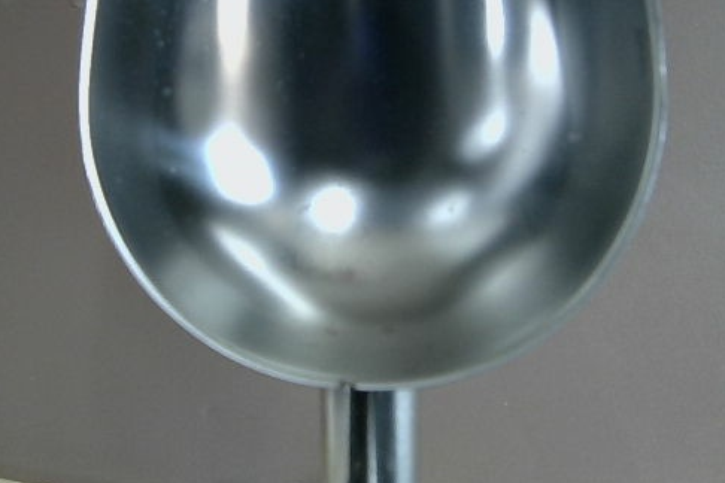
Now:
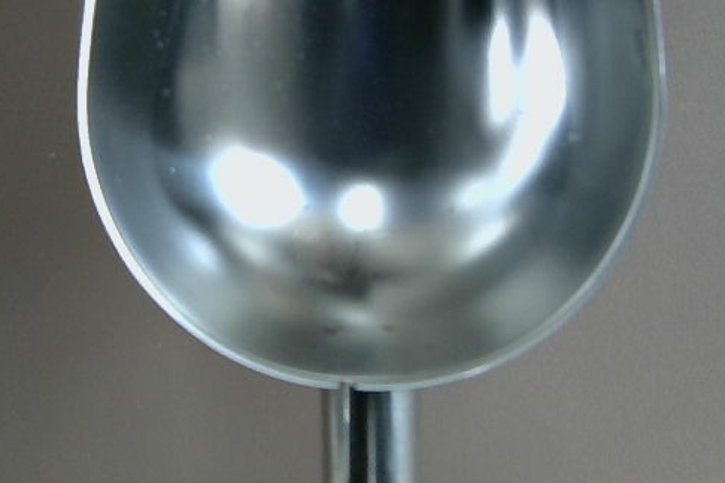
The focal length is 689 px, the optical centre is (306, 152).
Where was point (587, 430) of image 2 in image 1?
[632, 366]
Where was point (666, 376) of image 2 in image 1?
[675, 344]
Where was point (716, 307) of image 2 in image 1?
[705, 312]
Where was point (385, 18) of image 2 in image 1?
moved
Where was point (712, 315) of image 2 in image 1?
[702, 316]
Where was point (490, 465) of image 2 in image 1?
[580, 379]
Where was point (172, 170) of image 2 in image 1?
moved
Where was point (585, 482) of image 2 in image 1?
[625, 394]
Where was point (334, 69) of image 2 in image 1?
moved
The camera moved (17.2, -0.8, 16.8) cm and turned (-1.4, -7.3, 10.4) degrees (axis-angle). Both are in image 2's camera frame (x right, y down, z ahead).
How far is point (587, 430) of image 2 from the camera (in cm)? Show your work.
Same point in image 1: (632, 366)
Lens distortion: small
Without the rotation = (632, 366) rotated by (1.4, 7.3, -10.4) degrees = (779, 289)
Parallax in x = 779 − 587 = 192 px
Pixels from centre = 779 − 306 = 473 px
Depth = (focal length × move right − pixels from centre × move ahead) / parallax = (689 × 17.2 − 473 × 16.8) / 192 = (11850.8 − 7946.4) / 192 = 3904.4 / 192 = 20.3 cm
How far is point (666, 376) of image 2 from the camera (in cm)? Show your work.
Same point in image 1: (675, 344)
Lens distortion: small
Without the rotation = (675, 344) rotated by (1.4, 7.3, -10.4) degrees = (825, 258)
Parallax in x = 825 − 666 = 159 px
Pixels from centre = 825 − 306 = 519 px
Depth = (focal length × move right − pixels from centre × move ahead) / parallax = (689 × 17.2 − 519 × 16.8) / 159 = (11850.8 − 8719.2) / 159 = 3131.6 / 159 = 19.7 cm
